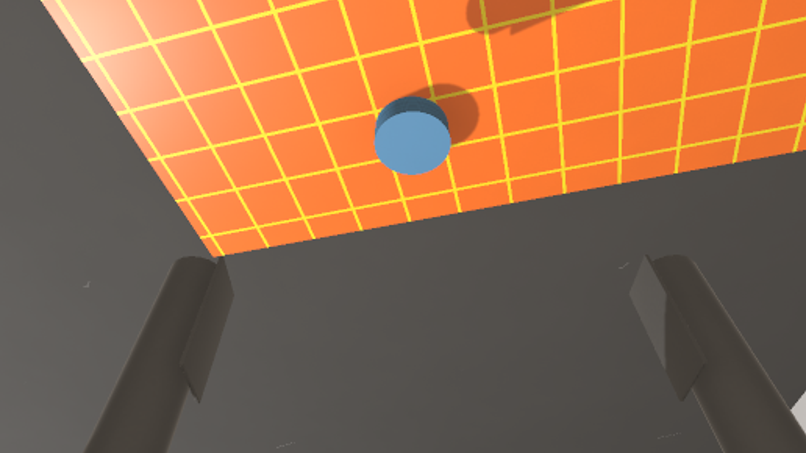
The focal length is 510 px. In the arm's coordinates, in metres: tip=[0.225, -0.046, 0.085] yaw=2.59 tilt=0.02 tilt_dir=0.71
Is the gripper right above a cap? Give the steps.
Cap: at (411, 135)
Where the gripper would land: (422, 130)
Error right in the image ≈ -0.005 m
Error up in the image ≈ -0.002 m
Image right, in the arm's axes = (cos(yaw), sin(yaw)) = (cos(2.59), sin(2.59)) = (-0.852, 0.524)
Image up, in the arm's axes = (-sin(yaw), cos(yaw)) = (-0.524, -0.852)
Move = error right × image right + error up × image up = -0.005 × (-0.852, 0.524) + (-0.002) × (-0.524, -0.852) = (0.005, -0.001) m
New position = tip + move = (0.225, -0.046) + (0.005, -0.001) = (0.230, -0.047) m
Length of the move = √(0.005² + (-0.001)²) = 0.005 m
Lined up (within 0.02 m)? 0.005 < 0.02, so yes
